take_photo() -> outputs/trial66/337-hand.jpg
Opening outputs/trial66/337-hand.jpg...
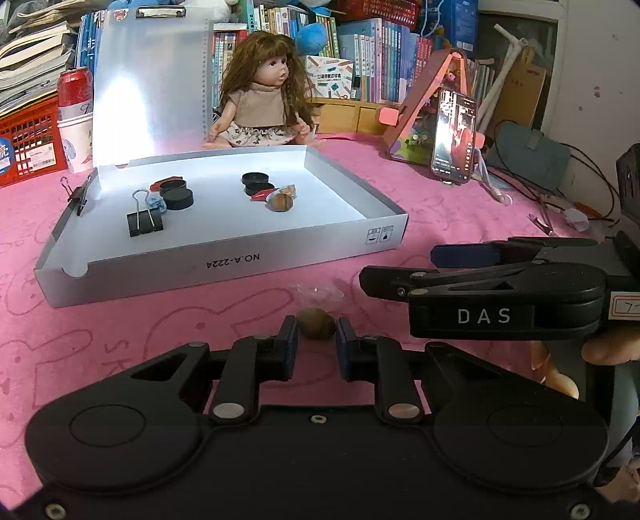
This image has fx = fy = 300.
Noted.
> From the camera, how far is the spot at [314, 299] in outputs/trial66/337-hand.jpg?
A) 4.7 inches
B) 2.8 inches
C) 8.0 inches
C
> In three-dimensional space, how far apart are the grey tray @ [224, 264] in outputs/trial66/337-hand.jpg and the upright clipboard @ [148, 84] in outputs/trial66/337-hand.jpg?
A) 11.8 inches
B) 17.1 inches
B
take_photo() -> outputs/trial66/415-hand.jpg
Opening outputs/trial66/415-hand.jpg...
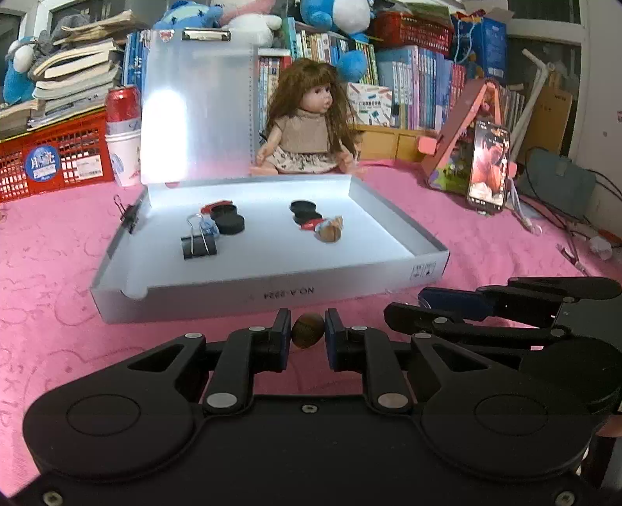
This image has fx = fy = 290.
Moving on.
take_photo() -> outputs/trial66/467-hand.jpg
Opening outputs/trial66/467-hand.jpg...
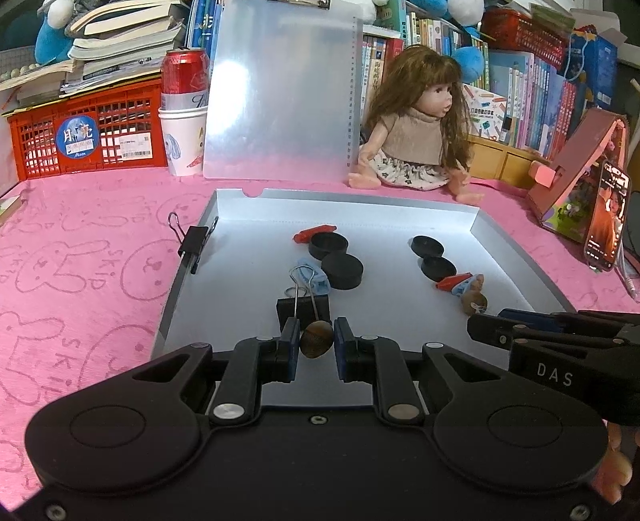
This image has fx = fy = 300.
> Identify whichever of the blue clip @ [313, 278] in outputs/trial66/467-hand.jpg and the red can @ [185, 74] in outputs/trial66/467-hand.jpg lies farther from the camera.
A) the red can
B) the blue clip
A
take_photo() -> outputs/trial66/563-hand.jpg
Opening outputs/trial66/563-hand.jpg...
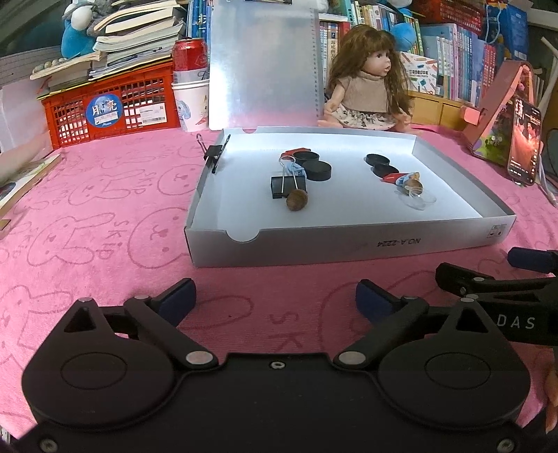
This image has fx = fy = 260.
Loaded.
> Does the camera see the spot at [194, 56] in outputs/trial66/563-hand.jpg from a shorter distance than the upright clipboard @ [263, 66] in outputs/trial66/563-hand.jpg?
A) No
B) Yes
B
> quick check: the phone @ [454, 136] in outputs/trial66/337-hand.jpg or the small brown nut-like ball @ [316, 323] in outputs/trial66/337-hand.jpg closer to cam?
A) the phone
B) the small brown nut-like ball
B
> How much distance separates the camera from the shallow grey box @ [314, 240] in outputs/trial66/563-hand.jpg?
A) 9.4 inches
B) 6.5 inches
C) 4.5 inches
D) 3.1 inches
B
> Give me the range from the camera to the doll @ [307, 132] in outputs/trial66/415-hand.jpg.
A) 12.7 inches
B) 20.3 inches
B
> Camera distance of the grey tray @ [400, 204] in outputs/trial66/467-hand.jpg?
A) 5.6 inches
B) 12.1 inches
B
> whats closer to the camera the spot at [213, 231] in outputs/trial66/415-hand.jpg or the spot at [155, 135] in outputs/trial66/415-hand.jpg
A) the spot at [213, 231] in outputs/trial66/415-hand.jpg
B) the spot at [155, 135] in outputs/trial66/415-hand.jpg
A
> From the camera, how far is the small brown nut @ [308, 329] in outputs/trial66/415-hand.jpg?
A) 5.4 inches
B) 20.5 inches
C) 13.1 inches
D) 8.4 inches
A
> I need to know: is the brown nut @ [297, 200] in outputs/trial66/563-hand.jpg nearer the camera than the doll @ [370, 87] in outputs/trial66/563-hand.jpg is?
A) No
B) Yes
B
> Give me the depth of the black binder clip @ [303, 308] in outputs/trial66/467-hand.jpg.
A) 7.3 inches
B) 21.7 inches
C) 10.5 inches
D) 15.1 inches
A
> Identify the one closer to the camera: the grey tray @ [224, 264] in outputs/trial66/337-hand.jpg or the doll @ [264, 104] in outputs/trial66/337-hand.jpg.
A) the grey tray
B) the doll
A
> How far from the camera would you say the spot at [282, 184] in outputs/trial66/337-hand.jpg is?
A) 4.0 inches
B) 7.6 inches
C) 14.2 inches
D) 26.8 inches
C
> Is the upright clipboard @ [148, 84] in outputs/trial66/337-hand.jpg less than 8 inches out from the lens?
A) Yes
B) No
B
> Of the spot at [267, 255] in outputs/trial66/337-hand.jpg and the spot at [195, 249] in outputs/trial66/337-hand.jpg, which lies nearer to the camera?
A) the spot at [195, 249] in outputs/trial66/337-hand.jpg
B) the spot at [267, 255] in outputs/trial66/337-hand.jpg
A
